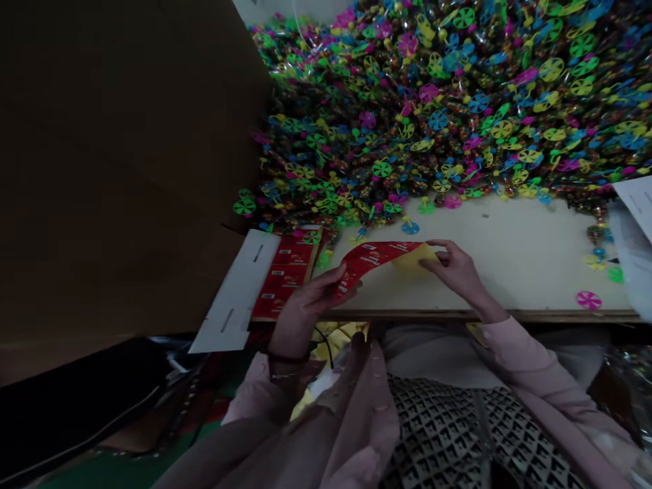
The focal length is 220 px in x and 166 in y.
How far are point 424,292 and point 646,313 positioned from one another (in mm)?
420

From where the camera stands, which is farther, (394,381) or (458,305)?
(458,305)

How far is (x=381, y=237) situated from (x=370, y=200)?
0.411 ft

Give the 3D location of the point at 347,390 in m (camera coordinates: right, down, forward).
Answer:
(0.023, 0.197, 0.225)

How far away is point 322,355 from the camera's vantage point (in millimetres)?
1019

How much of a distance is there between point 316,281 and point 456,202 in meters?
0.41

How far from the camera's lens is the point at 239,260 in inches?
20.99

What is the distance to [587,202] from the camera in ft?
1.11

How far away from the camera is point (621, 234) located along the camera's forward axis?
1.011 feet

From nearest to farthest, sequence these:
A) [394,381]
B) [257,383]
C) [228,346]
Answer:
[394,381], [257,383], [228,346]

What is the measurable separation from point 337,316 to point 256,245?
0.906ft

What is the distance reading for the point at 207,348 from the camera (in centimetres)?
46.9

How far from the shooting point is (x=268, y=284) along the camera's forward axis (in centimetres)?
51.9

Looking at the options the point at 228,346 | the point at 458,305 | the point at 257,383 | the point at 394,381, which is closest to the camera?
the point at 394,381

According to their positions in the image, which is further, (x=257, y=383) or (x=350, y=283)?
(x=257, y=383)

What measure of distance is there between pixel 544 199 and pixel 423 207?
27.4 centimetres

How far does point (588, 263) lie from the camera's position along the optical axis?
317 mm

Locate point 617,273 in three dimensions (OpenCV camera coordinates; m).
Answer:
(0.582, 0.080, 0.290)

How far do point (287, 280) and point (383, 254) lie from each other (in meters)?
0.26

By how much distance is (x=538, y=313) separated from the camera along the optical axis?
30.6cm

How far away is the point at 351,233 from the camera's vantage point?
1.706 ft

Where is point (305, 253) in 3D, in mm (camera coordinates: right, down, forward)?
(-40, 26, 522)

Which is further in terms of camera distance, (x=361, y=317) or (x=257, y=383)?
(x=361, y=317)
